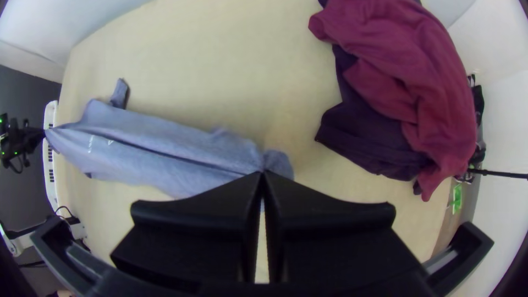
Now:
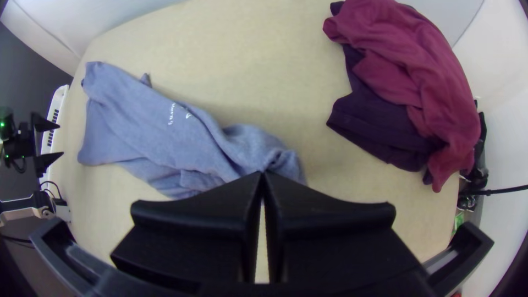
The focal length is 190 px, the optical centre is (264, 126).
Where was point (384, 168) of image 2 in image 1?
[374, 179]
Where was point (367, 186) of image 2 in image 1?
[355, 197]
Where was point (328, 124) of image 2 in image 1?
[316, 139]
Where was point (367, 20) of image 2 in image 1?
[360, 17]
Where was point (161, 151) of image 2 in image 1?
[153, 173]
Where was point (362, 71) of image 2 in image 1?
[353, 79]
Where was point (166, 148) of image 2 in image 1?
[158, 171]
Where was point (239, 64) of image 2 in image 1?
[218, 72]
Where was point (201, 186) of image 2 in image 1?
hidden
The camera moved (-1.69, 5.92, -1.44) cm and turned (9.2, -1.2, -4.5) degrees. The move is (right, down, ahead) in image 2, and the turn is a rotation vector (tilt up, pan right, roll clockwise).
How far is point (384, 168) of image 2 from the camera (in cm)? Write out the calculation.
Same point in image 1: (374, 179)
Lens distortion: too large to triangulate
Depth by eye ≈ 21.1 cm
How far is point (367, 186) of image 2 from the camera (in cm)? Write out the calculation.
Same point in image 1: (355, 197)
Lens distortion: too large to triangulate
Depth by eye ≈ 20.9 cm
